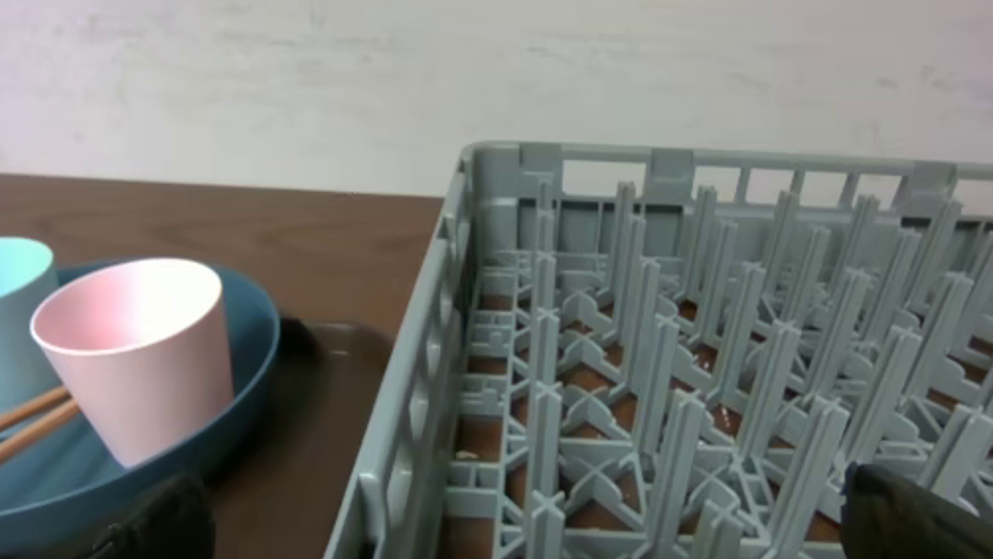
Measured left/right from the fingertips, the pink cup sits 15.5 cm to the left.
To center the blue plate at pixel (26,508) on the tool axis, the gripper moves 18.0 cm to the left and 9.8 cm down.
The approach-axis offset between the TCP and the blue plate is 10.6 cm.
